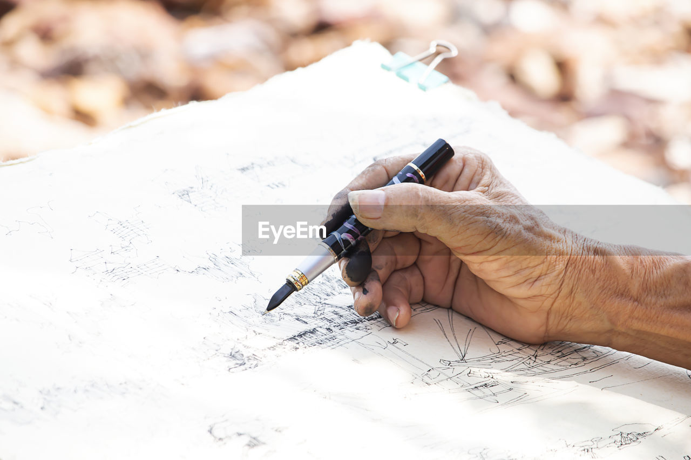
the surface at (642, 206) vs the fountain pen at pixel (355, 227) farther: surface at (642, 206)
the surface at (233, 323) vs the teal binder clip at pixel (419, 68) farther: teal binder clip at pixel (419, 68)
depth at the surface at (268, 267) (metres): 0.418
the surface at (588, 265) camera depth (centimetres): 40.1
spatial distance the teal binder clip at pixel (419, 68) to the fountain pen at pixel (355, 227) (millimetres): 220
